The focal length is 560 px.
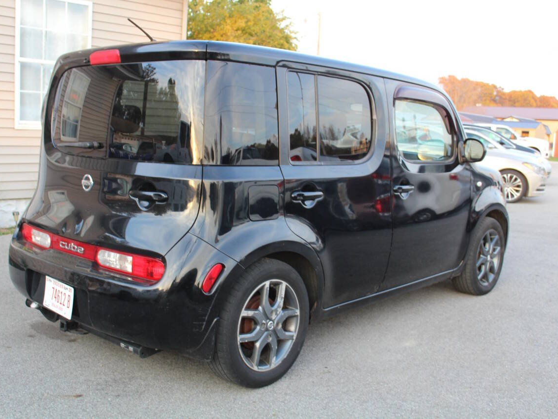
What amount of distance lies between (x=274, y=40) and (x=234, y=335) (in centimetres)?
1972

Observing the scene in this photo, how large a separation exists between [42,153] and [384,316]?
2.98 metres

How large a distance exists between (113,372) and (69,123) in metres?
1.59

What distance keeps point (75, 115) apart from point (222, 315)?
5.10 ft

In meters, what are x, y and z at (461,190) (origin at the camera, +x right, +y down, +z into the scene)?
(1.59, -0.16, 4.92)

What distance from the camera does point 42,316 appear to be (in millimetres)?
4296

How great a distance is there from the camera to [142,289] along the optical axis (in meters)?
2.92

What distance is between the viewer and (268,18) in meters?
21.8

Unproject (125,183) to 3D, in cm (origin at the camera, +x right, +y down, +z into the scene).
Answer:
(-86, -14, 311)

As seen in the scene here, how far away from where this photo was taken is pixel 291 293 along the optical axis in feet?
11.4

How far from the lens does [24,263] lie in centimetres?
345

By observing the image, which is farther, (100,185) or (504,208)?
(504,208)

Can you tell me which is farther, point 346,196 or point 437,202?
point 437,202

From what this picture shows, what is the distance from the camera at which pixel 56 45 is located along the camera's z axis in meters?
8.32

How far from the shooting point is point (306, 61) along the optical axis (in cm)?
356

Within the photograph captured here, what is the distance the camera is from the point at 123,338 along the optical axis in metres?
3.04

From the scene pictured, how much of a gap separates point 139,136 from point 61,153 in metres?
0.71

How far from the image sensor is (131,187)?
10.1 ft

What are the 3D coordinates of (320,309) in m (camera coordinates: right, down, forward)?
(0.28, 0.67, 3.75)

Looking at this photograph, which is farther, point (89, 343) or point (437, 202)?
point (437, 202)

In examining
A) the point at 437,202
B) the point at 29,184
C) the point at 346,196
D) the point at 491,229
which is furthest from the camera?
the point at 29,184

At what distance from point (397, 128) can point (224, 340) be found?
215 centimetres

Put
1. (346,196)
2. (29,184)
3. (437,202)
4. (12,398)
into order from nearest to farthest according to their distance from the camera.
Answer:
(12,398)
(346,196)
(437,202)
(29,184)
